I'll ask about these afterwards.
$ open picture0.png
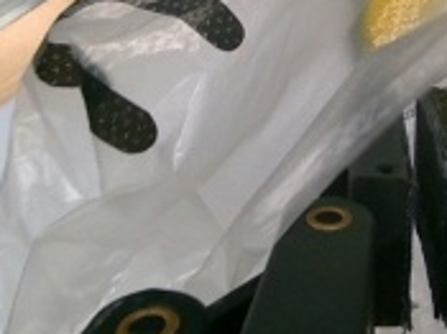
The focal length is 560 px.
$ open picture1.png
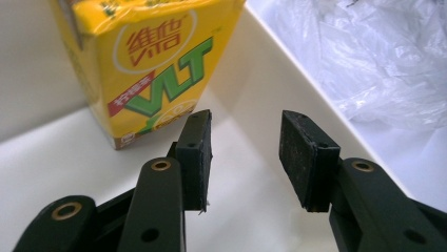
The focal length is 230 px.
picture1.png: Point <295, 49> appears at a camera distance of 21 centimeters.
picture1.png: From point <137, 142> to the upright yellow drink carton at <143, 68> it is 8 centimeters.
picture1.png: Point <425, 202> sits 23 centimeters from the camera.
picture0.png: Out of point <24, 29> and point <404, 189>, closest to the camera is point <404, 189>.
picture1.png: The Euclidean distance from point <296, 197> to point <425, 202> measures 16 centimeters.
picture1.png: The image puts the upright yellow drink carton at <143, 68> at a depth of 9 centimeters.
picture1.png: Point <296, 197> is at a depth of 18 centimeters.
